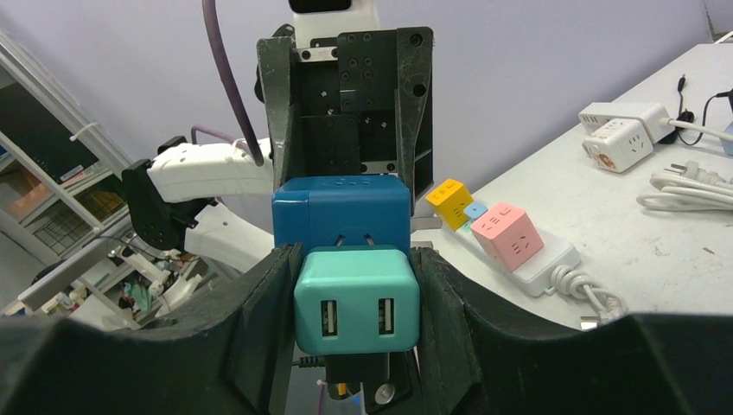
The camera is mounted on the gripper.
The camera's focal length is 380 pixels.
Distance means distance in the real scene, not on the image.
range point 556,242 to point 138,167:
519 mm
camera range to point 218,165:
411 mm
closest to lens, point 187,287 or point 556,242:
Point 556,242
